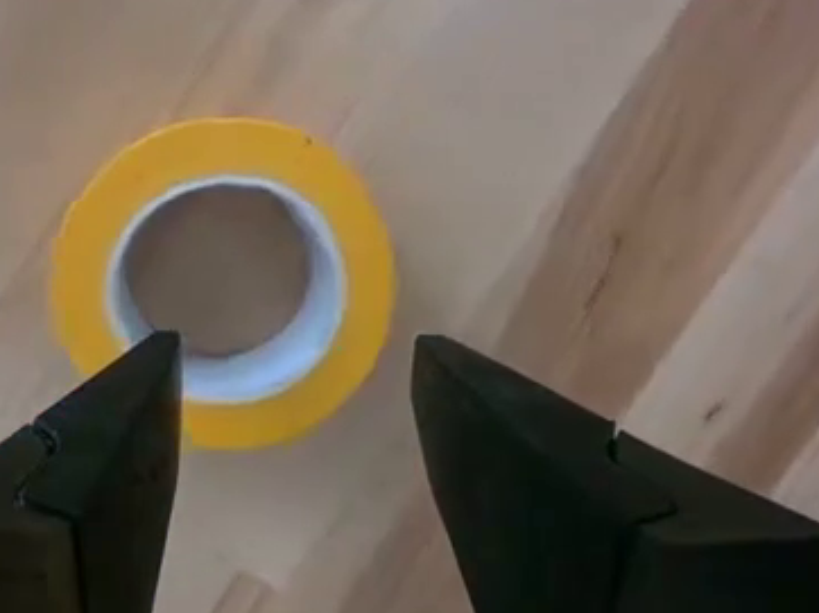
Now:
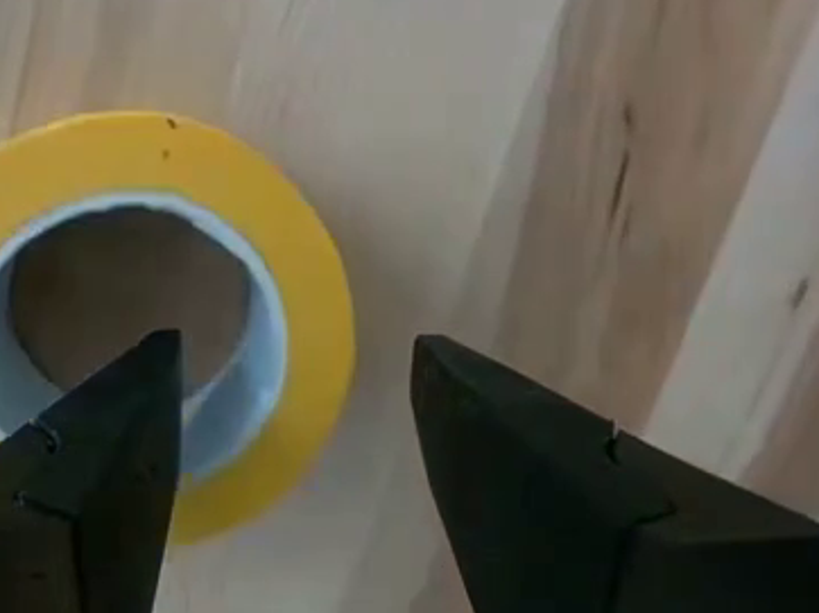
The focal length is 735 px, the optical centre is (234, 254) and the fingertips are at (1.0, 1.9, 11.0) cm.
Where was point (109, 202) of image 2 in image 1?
[245, 181]
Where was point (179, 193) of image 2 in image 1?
[295, 188]
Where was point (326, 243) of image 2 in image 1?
[388, 252]
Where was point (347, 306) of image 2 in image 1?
[390, 299]
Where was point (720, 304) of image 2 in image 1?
[655, 400]
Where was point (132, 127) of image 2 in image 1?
[275, 135]
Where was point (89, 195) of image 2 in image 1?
[232, 173]
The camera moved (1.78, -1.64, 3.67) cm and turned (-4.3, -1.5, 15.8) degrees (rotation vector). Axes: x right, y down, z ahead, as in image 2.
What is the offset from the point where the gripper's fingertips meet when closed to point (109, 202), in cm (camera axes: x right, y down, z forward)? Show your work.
Match in image 1: (245, 181)
Lens distortion: small
Corrected for the turn = (245, 181) rotated by (4.3, 1.5, -15.8) degrees = (236, 123)
Parallax in x = 236 - 109 = 127 px
Pixels from centre = 236 - 234 = 2 px
Depth = (focal length * move right - pixels from centre * move ahead) / parallax = (735 * 1.78 - 2 * 3.67) / 127 = (1308.3 - 7.34) / 127 = 1300.96 / 127 = 10.2 cm
Right of the camera = (x - centre x) * depth / focal length = (109 - 234) * 10.2 / 735 = -1.7 cm
Down from the camera = (y - centre y) * depth / focal length = (202 - 254) * 10.2 / 735 = -0.7 cm
Offset = (right, down, depth) - fingertips = (-1.7, -0.7, 10.2) - (1.0, 1.9, 11.0) = (-2.7, -2.6, -0.8) cm
Between the fingers? no
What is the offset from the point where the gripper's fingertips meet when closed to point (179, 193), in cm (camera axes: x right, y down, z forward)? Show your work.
Match in image 1: (295, 188)
Lens distortion: small
Corrected for the turn = (295, 188) rotated by (4.3, 1.5, -15.8) degrees = (287, 115)
Parallax in x = 287 - 179 = 108 px
Pixels from centre = 287 - 234 = 53 px
Depth = (focal length * move right - pixels from centre * move ahead) / parallax = (735 * 1.78 - 53 * 3.67) / 108 = (1308.3 - 194.51) / 108 = 1113.79 / 108 = 10.3 cm
Right of the camera = (x - centre x) * depth / focal length = (179 - 234) * 10.3 / 735 = -0.8 cm
Down from the camera = (y - centre y) * depth / focal length = (193 - 254) * 10.3 / 735 = -0.9 cm
Offset = (right, down, depth) - fingertips = (-0.8, -0.9, 10.3) - (1.0, 1.9, 11.0) = (-1.8, -2.8, -0.7) cm
Between the fingers? no
